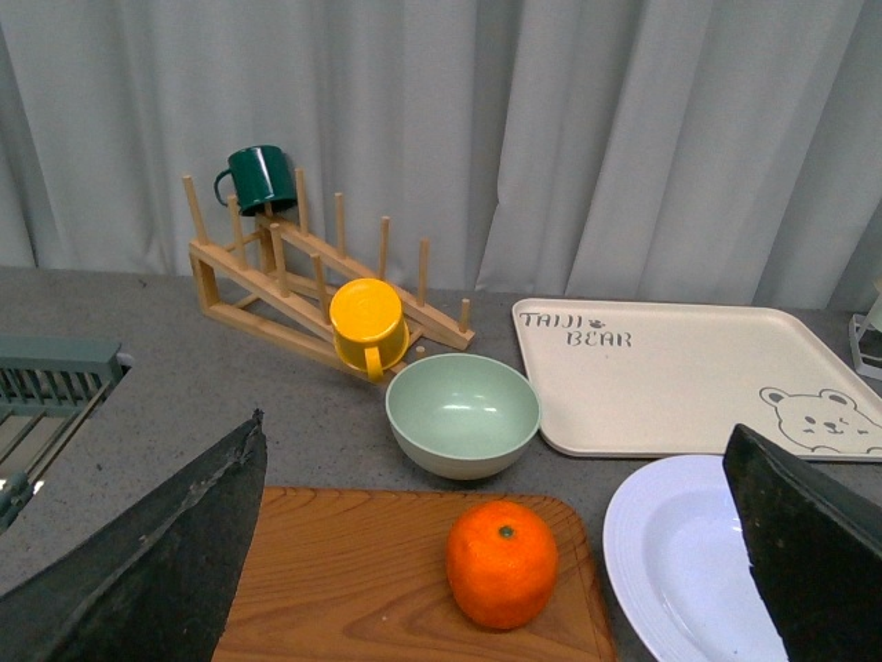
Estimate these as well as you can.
| the plate at (675, 552) forward offset from the fingertips along the tool axis | 20.7 centimeters. |
| the plate at (675, 552) left/right of gripper | Right. |
| the orange camera distance | 34.2 centimeters. |
| gripper line-up move for the orange | Right: 2.8 centimeters, then down: 21.5 centimeters. |
